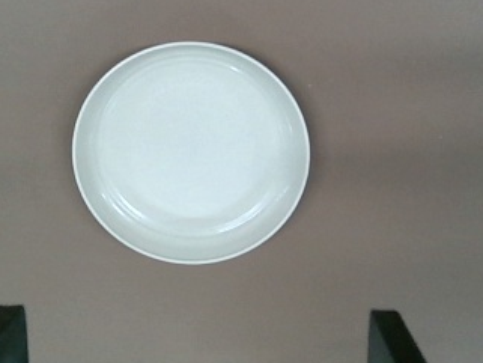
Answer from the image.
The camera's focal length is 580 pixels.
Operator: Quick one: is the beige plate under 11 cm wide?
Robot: No
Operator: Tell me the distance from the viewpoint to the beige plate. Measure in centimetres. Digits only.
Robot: 50.9
